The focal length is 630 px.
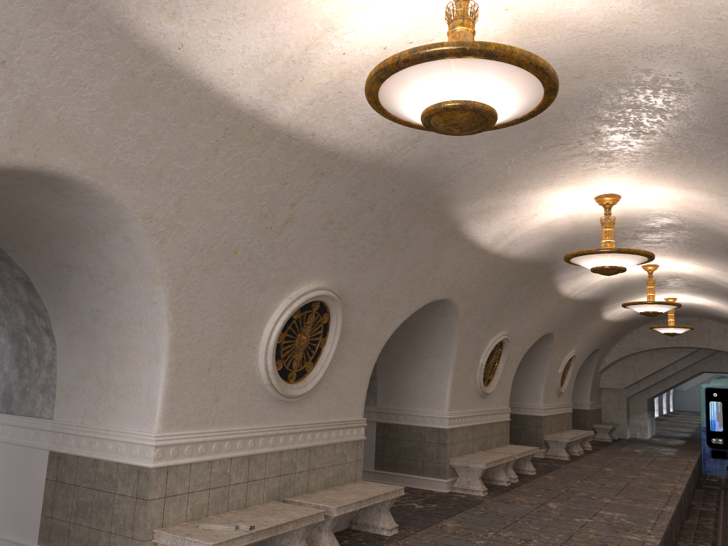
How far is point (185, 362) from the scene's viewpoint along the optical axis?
16.8 feet

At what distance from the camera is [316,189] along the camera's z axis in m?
5.34

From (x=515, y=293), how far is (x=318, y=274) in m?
5.34

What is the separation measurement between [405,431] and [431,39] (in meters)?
7.47

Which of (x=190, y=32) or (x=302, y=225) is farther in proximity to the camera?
(x=302, y=225)

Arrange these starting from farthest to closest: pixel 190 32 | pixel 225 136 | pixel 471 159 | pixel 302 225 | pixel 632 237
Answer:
pixel 632 237 > pixel 471 159 > pixel 302 225 > pixel 225 136 > pixel 190 32

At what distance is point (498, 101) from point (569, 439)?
43.4 ft

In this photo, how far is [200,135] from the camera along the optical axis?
4.19 m

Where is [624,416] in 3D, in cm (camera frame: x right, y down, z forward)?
(898, 494, 2174)

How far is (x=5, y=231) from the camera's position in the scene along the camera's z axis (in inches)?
196

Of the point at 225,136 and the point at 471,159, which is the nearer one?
the point at 225,136

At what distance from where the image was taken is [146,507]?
485cm

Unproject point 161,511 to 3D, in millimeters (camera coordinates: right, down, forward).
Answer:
(-1586, 1871, 4945)

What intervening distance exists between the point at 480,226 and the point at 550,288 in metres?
4.39

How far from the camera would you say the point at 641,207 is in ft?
25.9

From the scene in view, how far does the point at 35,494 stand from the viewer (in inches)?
217

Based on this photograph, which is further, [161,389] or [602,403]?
[602,403]

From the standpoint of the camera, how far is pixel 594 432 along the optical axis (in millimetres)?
20842

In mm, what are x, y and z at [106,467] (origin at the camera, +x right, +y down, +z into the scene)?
(-2091, 1582, 5131)

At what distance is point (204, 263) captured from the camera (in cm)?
496

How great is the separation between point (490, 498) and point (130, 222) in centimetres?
732

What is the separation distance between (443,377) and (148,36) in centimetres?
774

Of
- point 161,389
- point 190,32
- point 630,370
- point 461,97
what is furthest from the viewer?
point 630,370
